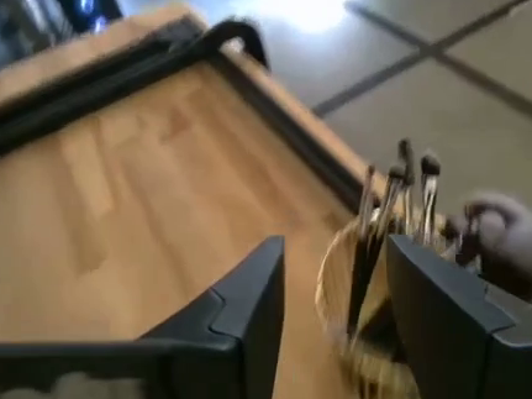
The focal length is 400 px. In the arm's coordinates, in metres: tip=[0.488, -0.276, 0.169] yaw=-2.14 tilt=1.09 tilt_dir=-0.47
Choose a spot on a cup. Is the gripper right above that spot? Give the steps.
Cup: pixel (372, 320)
Spot straight below the gripper: (365, 367)
Offset right in the picture ≈ 0.006 m
Offset up in the picture ≈ 0.015 m
Picture right, in the arm's axes = (cos(yaw), sin(yaw)) = (cos(-2.14), sin(-2.14)) = (-0.539, -0.842)
Picture up, in the arm's axes = (-sin(yaw), cos(yaw)) = (0.842, -0.539)
Move = offset right × picture right + offset up × picture up = 0.006 × (-0.539, -0.842) + 0.015 × (0.842, -0.539) = (0.009, -0.013) m
New position = tip + move = (0.488, -0.276) + (0.009, -0.013) = (0.497, -0.289) m
Length of the move = √(0.009² + (-0.013)²) = 0.016 m
Lined up (within 0.02 m)? 0.016 < 0.02, so yes
